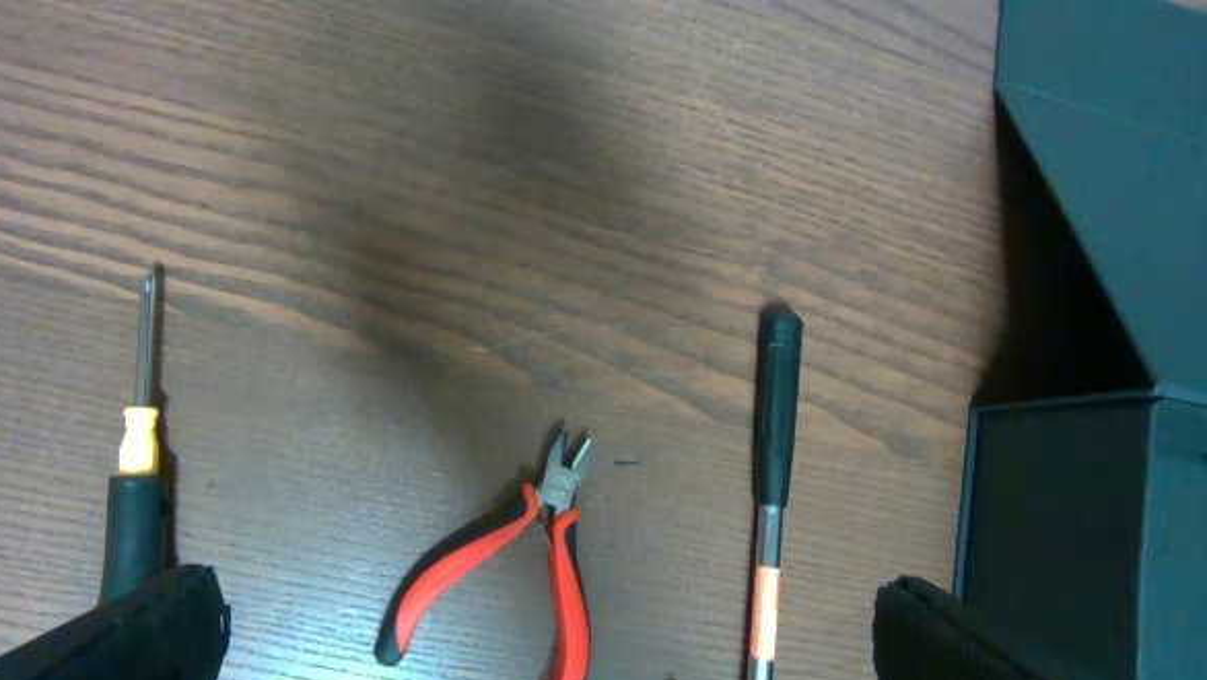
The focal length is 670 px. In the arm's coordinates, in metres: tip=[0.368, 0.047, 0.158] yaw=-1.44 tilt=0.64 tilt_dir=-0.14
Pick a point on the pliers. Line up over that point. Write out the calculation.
Pliers: pixel (559, 606)
Spot straight below the gripper: (466, 524)
Offset right in the image ≈ 0.035 m
Offset up in the image ≈ -0.031 m
Image right, in the arm's axes = (cos(yaw), sin(yaw)) = (cos(-1.44), sin(-1.44)) = (0.130, -0.991)
Image up, in the arm's axes = (-sin(yaw), cos(yaw)) = (0.991, 0.130)
Move = offset right × image right + offset up × image up = 0.035 × (0.130, -0.991) + (-0.031) × (0.991, 0.130) = (-0.026, -0.039) m
Goal = tip + move = (0.368, 0.047) + (-0.026, -0.039) = (0.342, 0.008) m
Distance to move = √((-0.026)² + (-0.039)²) = 0.047 m
Lined up to begin with (within 0.02 m)? 0.047 ≥ 0.02, so no
